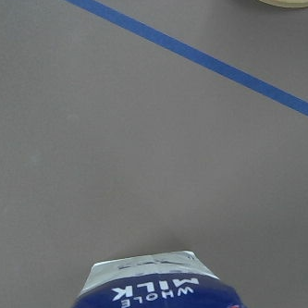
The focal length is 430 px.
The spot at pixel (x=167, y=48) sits thirty-three centimetres from the camera.
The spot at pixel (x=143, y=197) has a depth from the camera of thirty-two centimetres.
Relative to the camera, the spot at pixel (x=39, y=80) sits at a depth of thirty-three centimetres.
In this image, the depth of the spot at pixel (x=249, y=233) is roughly thirty-two centimetres.
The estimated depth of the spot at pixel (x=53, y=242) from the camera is thirty-one centimetres.
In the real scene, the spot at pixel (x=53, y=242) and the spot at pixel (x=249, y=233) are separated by fourteen centimetres, point to point.
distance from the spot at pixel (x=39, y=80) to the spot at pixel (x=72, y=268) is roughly fourteen centimetres
